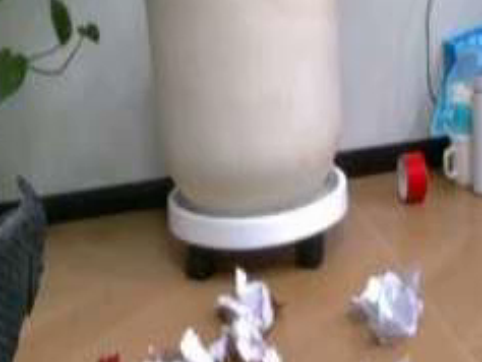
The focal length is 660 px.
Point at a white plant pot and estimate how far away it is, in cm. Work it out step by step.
Location: (245, 57)
Edges: (155, 79), (335, 65)
Size in pixels = sqrt((335 - 155)^2 + (79 - 65)^2) = 181 px
Real size: about 35.4 cm
Depth = focal length * real size / size in pixels = 660 * 35.4 / 181 = 129.1 cm
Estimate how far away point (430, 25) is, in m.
1.76
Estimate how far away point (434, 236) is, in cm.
139.2
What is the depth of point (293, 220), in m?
1.27
